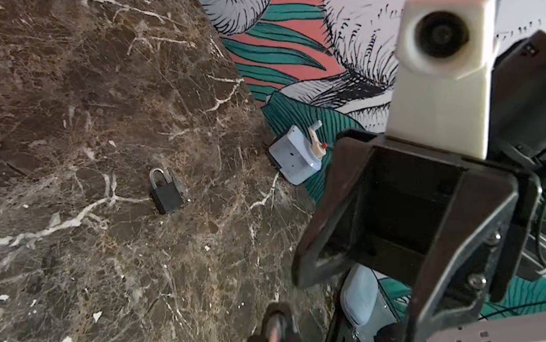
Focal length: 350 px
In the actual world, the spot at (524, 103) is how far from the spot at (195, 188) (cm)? about 35.6 centimetres
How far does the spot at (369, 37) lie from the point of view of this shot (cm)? about 64.8 centimetres
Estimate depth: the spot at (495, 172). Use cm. about 15.8 centimetres
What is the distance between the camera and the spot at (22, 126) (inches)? about 12.1 inches
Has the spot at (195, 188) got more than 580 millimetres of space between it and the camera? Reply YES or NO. NO
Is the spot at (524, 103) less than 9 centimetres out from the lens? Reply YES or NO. NO
